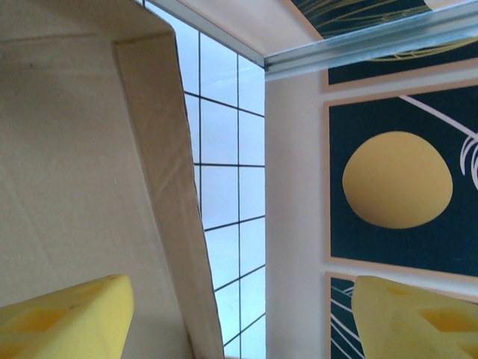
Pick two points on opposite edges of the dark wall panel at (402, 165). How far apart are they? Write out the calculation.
Physical size ≈ 29.9 cm
Endpoints: (402, 99), (404, 265)
Apparent size = sqrt((404 - 402)^2 + (265 - 99)^2) = 166 px
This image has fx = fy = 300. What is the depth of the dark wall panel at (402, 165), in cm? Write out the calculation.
Depth = focal length * physical size / apparent size = 300 * 29.9 / 166 = 54.0 cm
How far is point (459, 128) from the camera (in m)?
0.48
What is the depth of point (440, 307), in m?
0.07
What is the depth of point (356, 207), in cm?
57.3
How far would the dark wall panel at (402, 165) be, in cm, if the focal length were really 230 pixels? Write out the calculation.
Depth = focal length * physical size / apparent size = 230 * 29.9 / 166 = 41.4 cm
